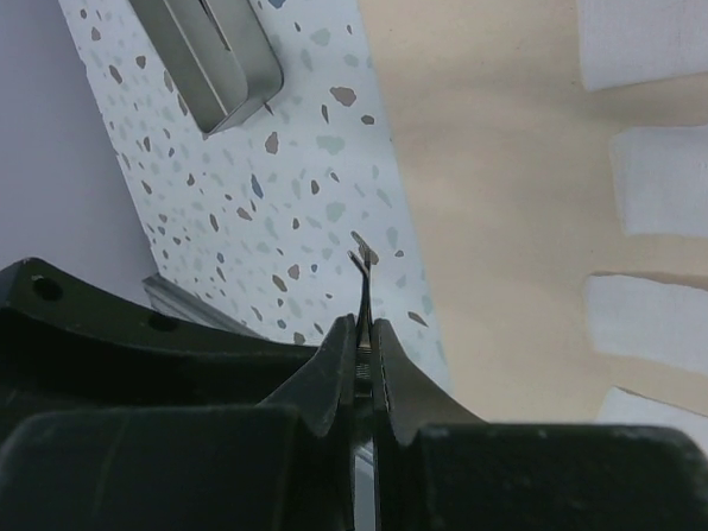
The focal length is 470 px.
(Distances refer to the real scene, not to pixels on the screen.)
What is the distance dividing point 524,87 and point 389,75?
0.080 metres

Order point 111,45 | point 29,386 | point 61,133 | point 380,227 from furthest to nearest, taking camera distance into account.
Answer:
1. point 61,133
2. point 111,45
3. point 380,227
4. point 29,386

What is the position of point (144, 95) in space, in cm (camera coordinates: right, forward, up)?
(-20.1, 45.5, 16.3)

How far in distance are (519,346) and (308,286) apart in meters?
0.201

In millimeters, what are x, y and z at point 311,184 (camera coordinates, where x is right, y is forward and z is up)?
(-31, 353, 60)

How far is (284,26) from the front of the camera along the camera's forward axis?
0.977 ft

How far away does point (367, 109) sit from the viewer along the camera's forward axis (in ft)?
0.935

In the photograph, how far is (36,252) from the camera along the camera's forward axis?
57.4cm

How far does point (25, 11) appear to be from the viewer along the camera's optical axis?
1.622 ft

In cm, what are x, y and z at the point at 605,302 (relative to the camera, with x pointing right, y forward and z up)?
(13.0, 23.6, -1.9)

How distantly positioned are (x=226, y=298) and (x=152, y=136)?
0.634 ft

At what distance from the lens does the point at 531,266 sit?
257 millimetres

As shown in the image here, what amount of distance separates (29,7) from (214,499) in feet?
2.086

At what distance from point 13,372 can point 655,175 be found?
234mm

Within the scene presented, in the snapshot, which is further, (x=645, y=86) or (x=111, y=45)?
(x=111, y=45)

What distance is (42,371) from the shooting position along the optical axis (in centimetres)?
11.9

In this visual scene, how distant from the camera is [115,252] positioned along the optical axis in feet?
2.122

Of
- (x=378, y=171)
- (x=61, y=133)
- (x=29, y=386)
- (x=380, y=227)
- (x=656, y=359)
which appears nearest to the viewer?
(x=29, y=386)

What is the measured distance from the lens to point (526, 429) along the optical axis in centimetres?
3.2

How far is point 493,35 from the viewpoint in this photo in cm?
21.3

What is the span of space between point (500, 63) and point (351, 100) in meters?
0.102

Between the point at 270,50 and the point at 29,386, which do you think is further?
the point at 270,50

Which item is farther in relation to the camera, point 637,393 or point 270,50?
point 270,50
